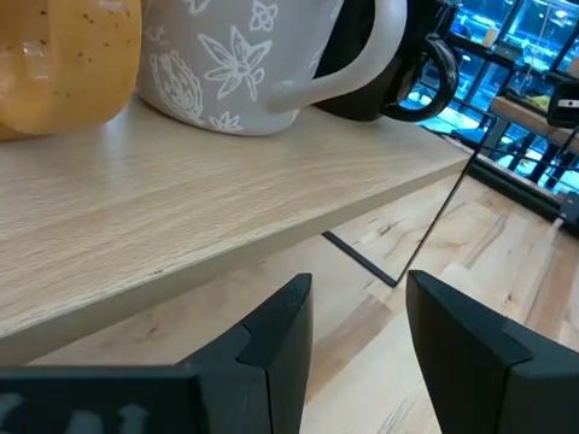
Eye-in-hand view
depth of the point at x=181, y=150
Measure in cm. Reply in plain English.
The point at x=181, y=150 has a depth from the camera of 17.6 centimeters.
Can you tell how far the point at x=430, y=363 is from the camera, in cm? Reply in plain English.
The distance between the camera and the point at x=430, y=363 comes out to 8.6 centimeters.
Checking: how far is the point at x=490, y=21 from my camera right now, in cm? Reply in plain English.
Relative to the camera, the point at x=490, y=21 sits at a depth of 385.6 centimeters.
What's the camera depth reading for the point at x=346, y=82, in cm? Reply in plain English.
Measured from the camera, the point at x=346, y=82 is 16.6 centimeters away.
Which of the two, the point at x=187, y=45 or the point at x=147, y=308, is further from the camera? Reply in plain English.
Looking at the point at x=187, y=45 and the point at x=147, y=308, the one further back is the point at x=187, y=45.
